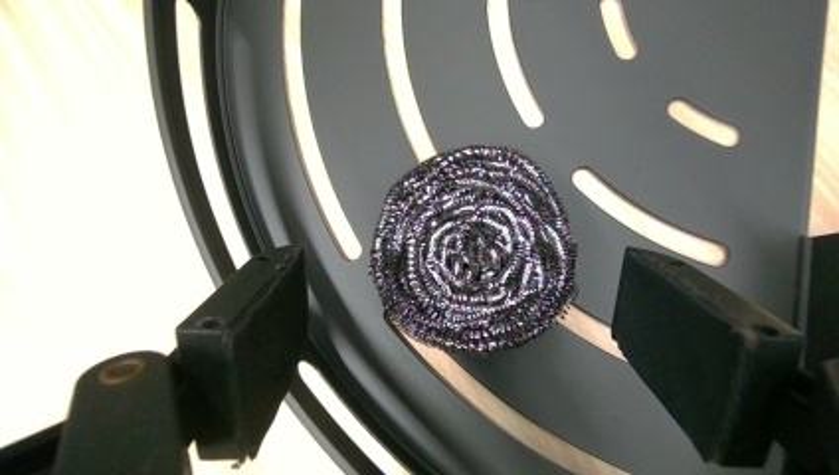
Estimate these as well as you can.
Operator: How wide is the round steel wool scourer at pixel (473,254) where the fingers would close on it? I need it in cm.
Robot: roughly 5.4 centimeters
